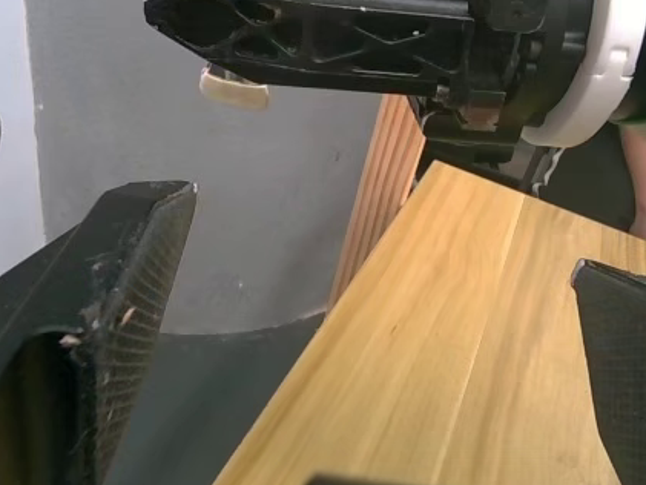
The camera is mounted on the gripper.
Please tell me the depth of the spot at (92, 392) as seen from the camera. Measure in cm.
6.5 cm
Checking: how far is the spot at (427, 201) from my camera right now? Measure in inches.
20.1 in
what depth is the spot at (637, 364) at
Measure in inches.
3.4 in
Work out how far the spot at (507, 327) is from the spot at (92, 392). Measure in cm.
36.1 cm
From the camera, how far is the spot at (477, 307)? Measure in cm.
40.6 cm
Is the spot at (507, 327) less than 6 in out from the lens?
no
